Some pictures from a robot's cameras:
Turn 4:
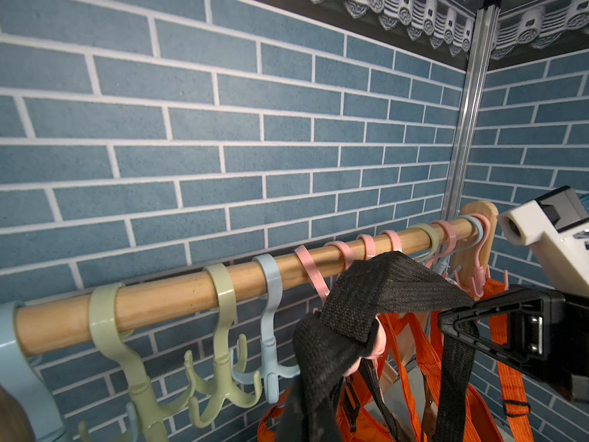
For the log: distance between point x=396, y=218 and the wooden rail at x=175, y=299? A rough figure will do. Roughly 22 inches.
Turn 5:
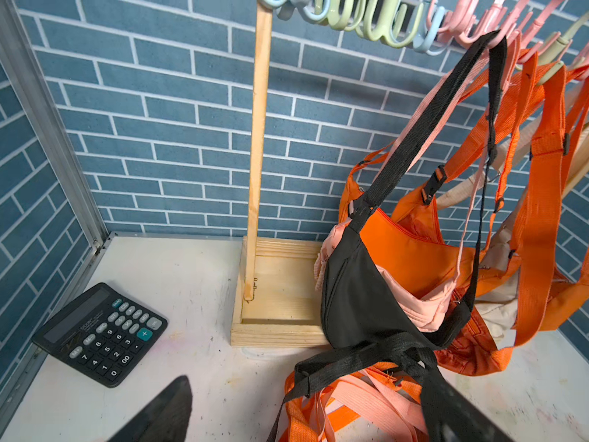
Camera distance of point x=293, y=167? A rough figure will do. Roughly 24 inches.
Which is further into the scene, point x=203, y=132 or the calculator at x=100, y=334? Point x=203, y=132.
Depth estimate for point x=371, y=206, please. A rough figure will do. Roughly 14 inches.
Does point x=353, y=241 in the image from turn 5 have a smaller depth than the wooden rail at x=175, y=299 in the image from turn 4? No.
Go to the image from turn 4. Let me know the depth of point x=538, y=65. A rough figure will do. Roughly 21 inches.
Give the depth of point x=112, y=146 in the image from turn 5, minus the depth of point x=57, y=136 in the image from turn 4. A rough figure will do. 10 inches.
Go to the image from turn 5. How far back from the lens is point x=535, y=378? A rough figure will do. Roughly 19 inches.
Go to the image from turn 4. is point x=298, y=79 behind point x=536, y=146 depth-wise No.
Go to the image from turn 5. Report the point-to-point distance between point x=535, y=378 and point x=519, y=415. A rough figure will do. Roughly 5 inches.
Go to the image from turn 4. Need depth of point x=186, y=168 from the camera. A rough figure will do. Roughly 13 inches.
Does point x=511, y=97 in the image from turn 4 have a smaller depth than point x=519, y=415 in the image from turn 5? No.
